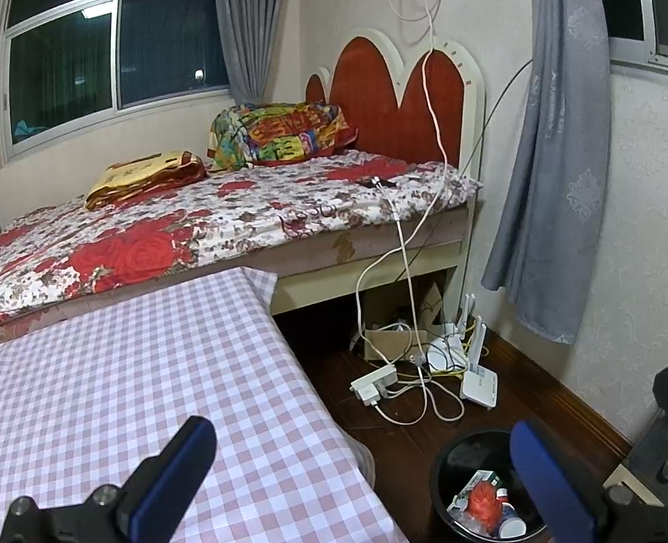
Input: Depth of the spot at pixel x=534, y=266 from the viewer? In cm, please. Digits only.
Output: 68.1
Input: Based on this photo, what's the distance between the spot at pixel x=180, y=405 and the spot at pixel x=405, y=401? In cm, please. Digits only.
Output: 69.8
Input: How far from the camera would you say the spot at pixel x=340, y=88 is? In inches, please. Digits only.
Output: 61.8
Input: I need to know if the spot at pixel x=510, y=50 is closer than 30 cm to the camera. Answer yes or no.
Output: no
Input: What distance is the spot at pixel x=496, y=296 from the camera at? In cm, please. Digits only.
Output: 104.3
